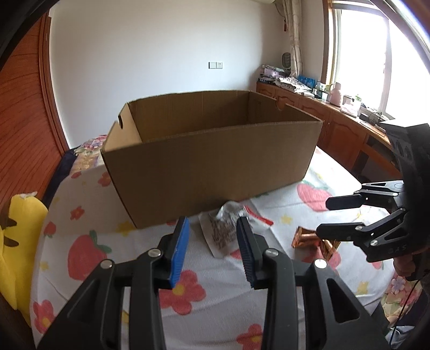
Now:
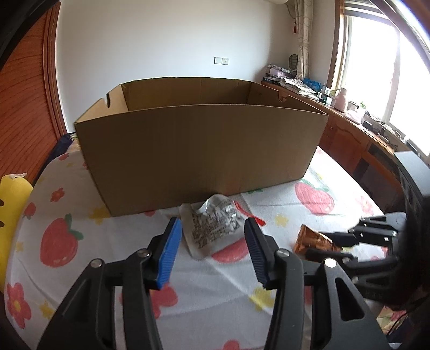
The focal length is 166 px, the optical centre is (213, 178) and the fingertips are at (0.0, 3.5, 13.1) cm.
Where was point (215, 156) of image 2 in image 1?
[226, 170]
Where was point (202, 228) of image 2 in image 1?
[220, 232]
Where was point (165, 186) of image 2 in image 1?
[184, 199]
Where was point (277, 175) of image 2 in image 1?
[280, 179]
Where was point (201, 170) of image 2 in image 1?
[214, 183]
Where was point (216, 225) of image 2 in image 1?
[232, 228]
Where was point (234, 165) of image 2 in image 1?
[243, 176]
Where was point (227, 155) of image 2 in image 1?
[236, 168]
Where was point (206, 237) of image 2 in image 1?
[224, 239]
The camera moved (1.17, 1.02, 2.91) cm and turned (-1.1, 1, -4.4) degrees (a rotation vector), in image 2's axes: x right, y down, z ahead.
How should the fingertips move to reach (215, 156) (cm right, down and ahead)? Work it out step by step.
In image 1: (226, 170)
Lens distortion: small
Without the rotation = (226, 170) rotated by (1.1, -1, 4.4) degrees = (224, 168)
Disparity in y = 168 - 156 = 12 px
Pixels from centre = 168 - 178 = -10 px
Depth = (focal length · move down - pixels from centre · move ahead) / disparity = (166 · 1.02 - (-10) · 2.91) / 12 = (169.32 - (-29.1)) / 12 = 198.42 / 12 = 16.5 cm
Right of the camera = (x - centre x) · depth / focal length = (215 - 213) · 16.5 / 166 = 0.2 cm
Down from the camera = (y - centre y) · depth / focal length = (156 - 178) · 16.5 / 166 = -2.2 cm
Offset = (right, down, depth) - fingertips = (0.2, -2.2, 16.5) - (0.0, 3.5, 13.1) = (0.2, -5.7, 3.4) cm
Between the fingers? no
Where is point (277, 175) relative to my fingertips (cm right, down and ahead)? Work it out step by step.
In image 1: (280, 179)
Lens distortion: small
Without the rotation = (280, 179) rotated by (1.1, -1, 4.4) degrees = (276, 181)
Disparity in y = 181 - 175 = 6 px, too small to triangulate
Depth ≈ 22.7 cm
Right of the camera ≈ 9.3 cm
Down from the camera ≈ -0.5 cm
Offset = (right, down, depth) - fingertips = (9.3, -0.5, 22.7) - (0.0, 3.5, 13.1) = (9.3, -4.0, 9.6) cm
Between the fingers? no
